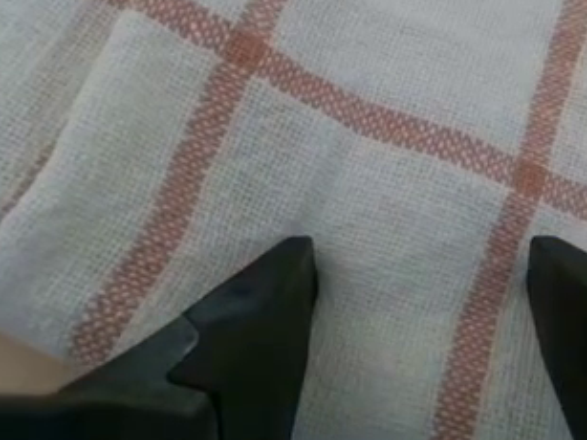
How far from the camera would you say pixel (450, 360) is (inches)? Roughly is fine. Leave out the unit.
4
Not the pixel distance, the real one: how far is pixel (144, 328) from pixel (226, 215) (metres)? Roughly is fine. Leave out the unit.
0.02
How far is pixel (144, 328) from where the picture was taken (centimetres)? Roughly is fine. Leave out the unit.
10
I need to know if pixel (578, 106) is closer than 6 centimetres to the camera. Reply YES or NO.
NO
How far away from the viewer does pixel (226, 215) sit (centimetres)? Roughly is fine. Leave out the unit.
11
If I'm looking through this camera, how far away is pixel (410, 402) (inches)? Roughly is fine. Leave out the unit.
4
